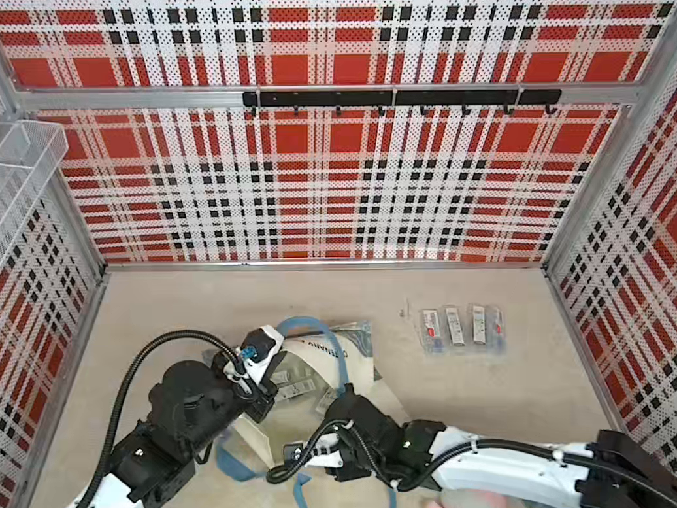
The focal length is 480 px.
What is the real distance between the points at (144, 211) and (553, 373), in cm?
100.9
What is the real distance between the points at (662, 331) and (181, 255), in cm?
108.2
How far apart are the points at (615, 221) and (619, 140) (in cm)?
16.4
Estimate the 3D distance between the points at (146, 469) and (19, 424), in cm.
56.5
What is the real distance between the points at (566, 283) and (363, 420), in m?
0.847
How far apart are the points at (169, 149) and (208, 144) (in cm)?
8.4
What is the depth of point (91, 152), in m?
1.021
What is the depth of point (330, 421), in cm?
65.7
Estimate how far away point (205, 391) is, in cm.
53.3
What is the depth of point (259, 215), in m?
1.179
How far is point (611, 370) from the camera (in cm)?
104.6
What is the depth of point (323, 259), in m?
1.301
